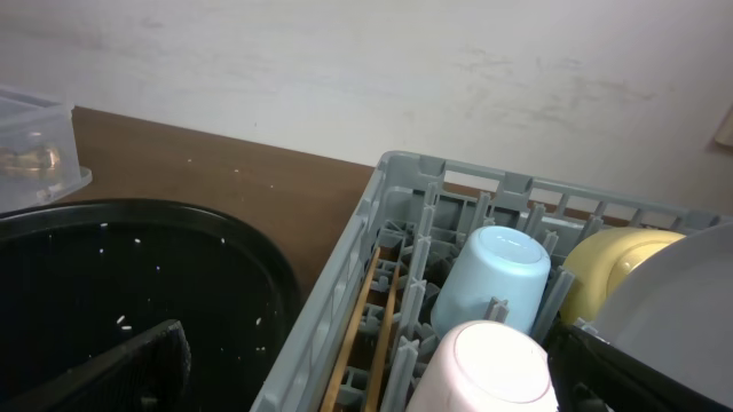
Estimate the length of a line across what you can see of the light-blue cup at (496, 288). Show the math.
Physical size: about 6.2 cm
Edge pixels: (449, 273), (538, 303)
Size in the image = sqrt((538 - 449)^2 + (303 - 273)^2) = 94 px
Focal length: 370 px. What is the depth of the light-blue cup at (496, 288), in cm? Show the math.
Distance from the camera = focal length * physical size / size in the image = 370 * 6.2 / 94 = 24.4 cm
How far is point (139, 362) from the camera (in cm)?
7.5
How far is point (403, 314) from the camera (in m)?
0.272
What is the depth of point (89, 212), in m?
0.397
